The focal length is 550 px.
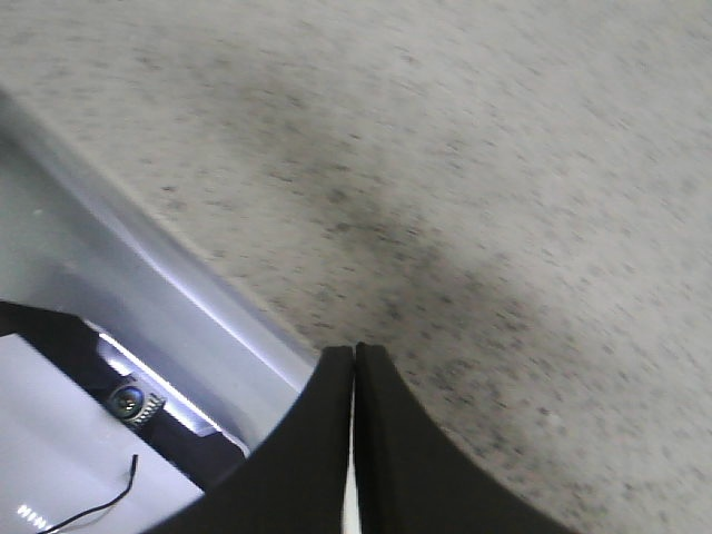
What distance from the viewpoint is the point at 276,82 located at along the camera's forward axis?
0.728 feet

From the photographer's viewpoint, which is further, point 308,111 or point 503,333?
point 308,111

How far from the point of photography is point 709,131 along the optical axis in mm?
238

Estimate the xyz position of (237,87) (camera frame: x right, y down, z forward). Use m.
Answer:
(-0.046, -0.066, 0.219)

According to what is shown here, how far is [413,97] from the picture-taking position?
0.744 feet

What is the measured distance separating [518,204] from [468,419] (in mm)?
85

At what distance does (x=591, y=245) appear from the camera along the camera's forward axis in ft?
0.704

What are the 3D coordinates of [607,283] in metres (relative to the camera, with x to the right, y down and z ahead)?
(0.097, 0.011, 0.210)

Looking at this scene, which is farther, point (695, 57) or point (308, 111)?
point (695, 57)

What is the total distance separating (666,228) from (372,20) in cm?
14.8

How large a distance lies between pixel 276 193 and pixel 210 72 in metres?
0.058

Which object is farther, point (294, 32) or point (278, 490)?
point (294, 32)

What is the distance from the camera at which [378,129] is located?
0.220 metres

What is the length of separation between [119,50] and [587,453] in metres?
0.230

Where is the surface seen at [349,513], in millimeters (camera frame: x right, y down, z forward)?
(0, 39, 84)

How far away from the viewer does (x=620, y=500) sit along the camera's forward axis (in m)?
0.187

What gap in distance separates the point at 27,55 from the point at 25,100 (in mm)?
20

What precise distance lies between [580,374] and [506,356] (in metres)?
0.027

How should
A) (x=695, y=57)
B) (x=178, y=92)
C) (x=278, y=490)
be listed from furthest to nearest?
(x=695, y=57) → (x=178, y=92) → (x=278, y=490)

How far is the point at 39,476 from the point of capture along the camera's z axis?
846 mm

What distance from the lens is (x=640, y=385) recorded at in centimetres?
19.9

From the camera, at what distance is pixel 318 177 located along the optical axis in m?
0.211

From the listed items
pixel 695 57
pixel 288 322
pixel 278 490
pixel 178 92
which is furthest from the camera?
pixel 695 57
